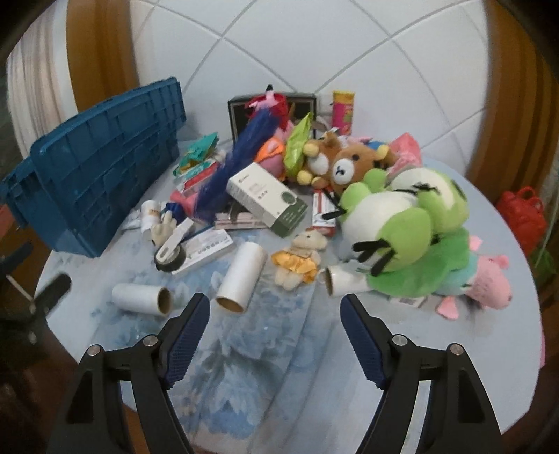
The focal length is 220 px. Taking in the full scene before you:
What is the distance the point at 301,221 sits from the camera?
1.348 ft

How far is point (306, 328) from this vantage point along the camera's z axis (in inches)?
10.56

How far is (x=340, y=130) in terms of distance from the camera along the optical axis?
1.933ft

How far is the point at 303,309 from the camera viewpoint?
0.288 metres

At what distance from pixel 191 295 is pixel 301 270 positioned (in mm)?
175

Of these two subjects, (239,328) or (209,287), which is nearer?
(239,328)

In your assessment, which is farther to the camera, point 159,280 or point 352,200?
point 159,280

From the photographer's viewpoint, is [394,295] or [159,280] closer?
[394,295]

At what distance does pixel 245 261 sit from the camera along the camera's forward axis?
1.007ft

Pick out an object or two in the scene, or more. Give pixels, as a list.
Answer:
- round worktop (448,381)

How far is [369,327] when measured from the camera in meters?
0.080

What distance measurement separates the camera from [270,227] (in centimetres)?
38.7

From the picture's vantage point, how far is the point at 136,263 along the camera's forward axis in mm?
366

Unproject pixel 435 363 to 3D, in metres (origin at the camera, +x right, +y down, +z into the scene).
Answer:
(0.062, 0.049, 0.056)

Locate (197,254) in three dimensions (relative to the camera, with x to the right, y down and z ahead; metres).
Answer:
(-0.135, 0.028, 0.353)

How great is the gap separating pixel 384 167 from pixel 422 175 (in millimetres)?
134

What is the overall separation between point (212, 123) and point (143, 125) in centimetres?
43.7

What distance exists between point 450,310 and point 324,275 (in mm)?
227
